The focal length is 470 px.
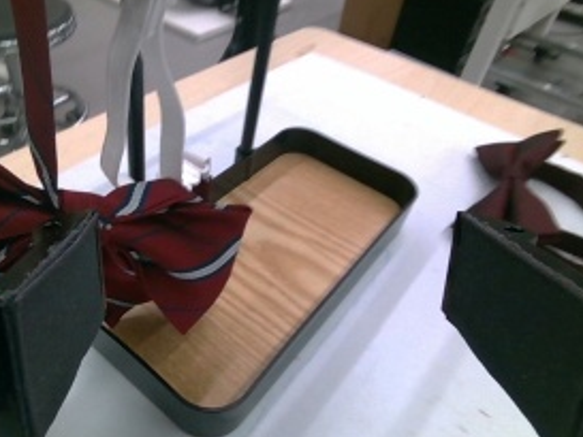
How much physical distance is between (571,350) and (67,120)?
1446 millimetres

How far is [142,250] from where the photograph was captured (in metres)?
0.15

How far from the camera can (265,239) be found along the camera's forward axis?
0.27 meters

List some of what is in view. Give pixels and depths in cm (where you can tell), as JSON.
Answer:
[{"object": "white strap", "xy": [139, 45], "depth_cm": 12.7}, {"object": "maroon striped bow tie", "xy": [161, 239]}]

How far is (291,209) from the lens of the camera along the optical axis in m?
0.29

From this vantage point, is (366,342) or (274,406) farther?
(366,342)

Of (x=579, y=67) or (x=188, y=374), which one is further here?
(x=579, y=67)

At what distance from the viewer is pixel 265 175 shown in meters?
0.31

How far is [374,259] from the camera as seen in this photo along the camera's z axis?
27.8cm

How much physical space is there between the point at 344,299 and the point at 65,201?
0.18m

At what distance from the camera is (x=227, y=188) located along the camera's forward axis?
0.952 ft

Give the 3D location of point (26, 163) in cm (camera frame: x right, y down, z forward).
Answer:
(-19.5, -4.1, 31.9)

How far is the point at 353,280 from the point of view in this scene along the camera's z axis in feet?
0.83

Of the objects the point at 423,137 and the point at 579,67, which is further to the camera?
the point at 579,67

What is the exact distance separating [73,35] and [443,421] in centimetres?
209.6

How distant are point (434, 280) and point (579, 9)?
3.15 meters

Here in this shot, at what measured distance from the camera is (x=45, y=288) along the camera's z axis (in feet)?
0.23

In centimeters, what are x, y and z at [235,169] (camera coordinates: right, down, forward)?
(-3.5, -3.1, 28.9)
